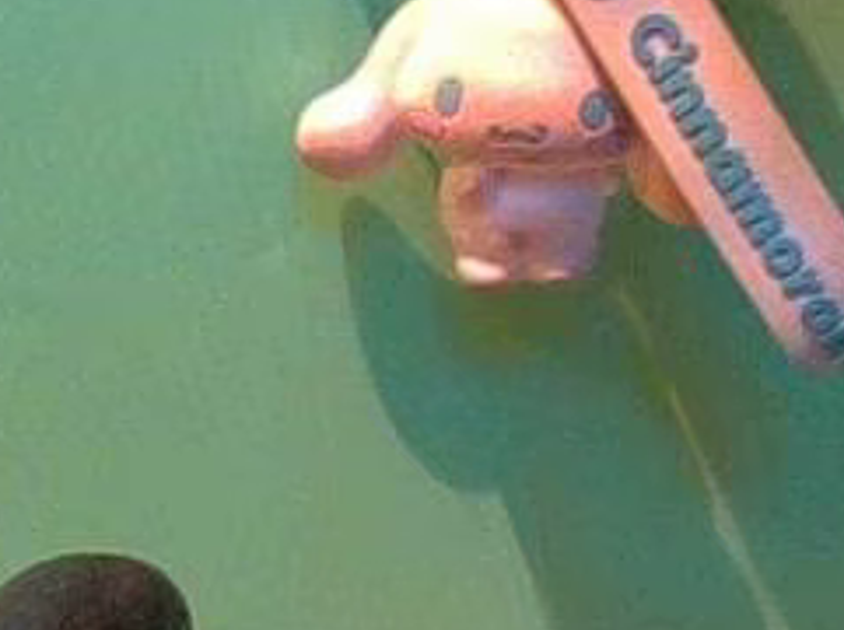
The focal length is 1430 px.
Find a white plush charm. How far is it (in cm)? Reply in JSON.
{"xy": [481, 68], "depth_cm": 17.1}
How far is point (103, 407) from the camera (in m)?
0.20
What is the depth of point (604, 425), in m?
0.23
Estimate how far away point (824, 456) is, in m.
0.25
